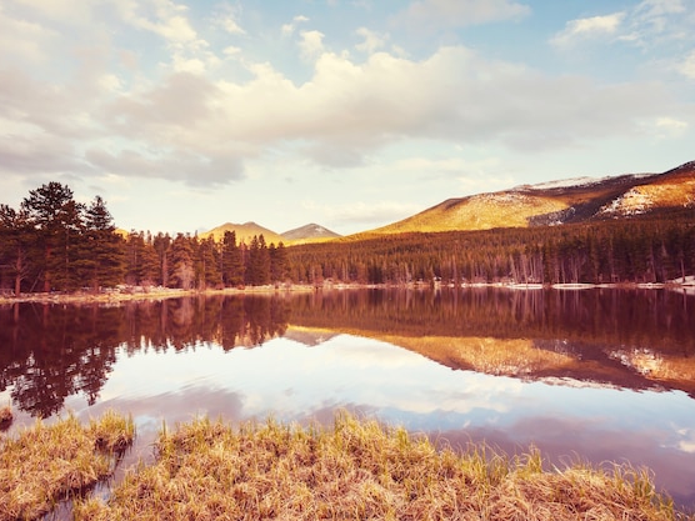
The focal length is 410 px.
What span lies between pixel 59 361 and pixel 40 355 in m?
2.73

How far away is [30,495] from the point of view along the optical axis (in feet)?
26.5

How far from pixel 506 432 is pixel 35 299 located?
272 ft

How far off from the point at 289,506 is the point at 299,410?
24.3 ft

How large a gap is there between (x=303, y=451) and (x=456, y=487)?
150 inches

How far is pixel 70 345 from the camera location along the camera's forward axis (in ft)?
93.7

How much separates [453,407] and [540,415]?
2.97 meters

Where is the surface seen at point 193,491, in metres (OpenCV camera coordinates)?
(-3.09, 4.64, 8.38)

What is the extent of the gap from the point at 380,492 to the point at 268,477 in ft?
8.09

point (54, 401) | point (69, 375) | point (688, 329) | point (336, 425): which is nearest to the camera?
point (336, 425)

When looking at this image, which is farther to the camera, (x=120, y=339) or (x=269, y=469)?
(x=120, y=339)

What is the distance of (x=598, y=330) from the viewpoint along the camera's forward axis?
33.5 m

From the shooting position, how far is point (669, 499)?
799cm

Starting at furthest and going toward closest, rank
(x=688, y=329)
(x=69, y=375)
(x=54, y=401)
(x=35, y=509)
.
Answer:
(x=688, y=329) → (x=69, y=375) → (x=54, y=401) → (x=35, y=509)

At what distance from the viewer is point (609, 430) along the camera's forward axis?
1264 cm

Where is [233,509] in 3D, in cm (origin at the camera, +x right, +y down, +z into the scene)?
(-211, 461, 773)

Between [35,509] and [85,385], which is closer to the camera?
[35,509]

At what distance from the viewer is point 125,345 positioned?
2950 centimetres

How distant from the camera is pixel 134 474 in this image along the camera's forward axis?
9.39m

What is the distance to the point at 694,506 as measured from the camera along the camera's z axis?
26.6 ft

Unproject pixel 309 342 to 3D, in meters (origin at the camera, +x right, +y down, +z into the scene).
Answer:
(-2.95, 6.45, 32.45)

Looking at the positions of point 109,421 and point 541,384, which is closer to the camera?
point 109,421

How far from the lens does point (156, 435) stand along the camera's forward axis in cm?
1245
